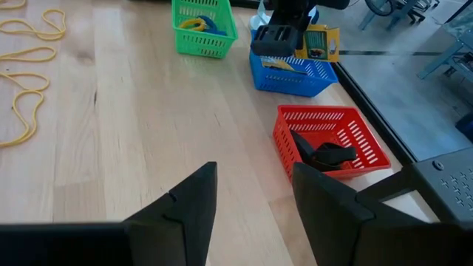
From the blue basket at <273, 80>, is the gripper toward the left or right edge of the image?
left
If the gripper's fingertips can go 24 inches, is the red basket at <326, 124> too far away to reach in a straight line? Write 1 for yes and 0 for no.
0
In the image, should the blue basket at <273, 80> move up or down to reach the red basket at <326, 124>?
down
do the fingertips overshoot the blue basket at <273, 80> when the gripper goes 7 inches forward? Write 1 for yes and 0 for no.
0
